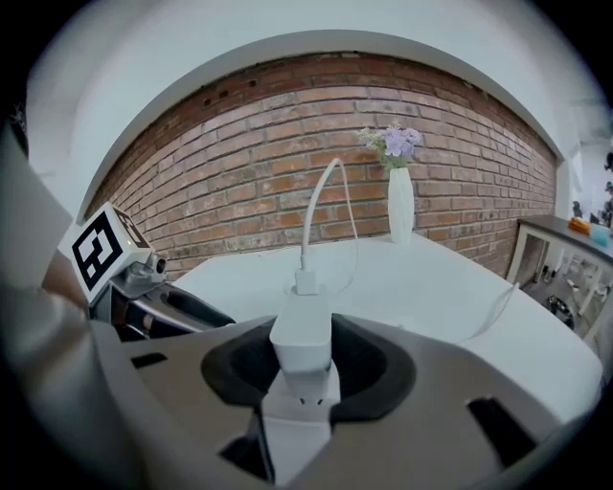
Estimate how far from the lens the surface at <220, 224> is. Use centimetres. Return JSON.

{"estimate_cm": 51.0}

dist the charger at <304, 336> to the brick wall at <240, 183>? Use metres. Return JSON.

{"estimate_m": 0.524}

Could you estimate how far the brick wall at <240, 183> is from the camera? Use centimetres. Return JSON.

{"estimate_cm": 46.0}

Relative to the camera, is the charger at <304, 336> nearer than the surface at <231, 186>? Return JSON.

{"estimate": true}

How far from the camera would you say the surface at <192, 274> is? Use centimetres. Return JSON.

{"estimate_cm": 41.1}

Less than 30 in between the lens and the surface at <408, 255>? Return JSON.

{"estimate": true}

